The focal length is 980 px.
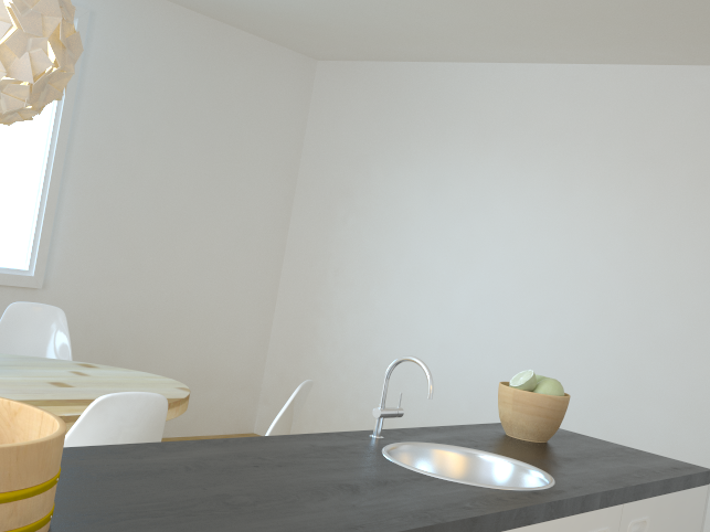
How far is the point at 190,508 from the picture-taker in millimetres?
1551

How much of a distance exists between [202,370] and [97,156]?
5.40 feet

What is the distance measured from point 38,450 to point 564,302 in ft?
15.1

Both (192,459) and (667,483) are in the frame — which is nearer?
(192,459)

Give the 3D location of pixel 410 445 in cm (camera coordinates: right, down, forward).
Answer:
(13, 44, 238)

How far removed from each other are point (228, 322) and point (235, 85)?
159 centimetres

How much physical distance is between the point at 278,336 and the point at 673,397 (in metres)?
2.91

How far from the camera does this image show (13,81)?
314 cm

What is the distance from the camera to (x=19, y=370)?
3.83 metres

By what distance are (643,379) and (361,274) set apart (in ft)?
6.85

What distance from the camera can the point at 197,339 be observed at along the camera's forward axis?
21.4 ft

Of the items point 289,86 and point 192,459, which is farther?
point 289,86

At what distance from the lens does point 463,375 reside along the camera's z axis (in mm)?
5953

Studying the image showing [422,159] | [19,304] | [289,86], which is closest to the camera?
[19,304]

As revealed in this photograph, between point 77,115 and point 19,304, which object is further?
point 77,115

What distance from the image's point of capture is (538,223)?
5.72m

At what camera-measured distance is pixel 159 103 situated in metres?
6.02

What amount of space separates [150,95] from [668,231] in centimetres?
314

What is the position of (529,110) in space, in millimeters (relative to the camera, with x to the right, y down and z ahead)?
(1052, -936, 5837)

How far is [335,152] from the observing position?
6.81 m

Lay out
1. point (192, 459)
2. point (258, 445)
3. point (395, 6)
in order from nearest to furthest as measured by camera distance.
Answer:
point (192, 459), point (258, 445), point (395, 6)

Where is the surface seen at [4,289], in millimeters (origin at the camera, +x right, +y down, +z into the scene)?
(-1900, 128, 5426)

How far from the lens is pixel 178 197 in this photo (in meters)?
6.23
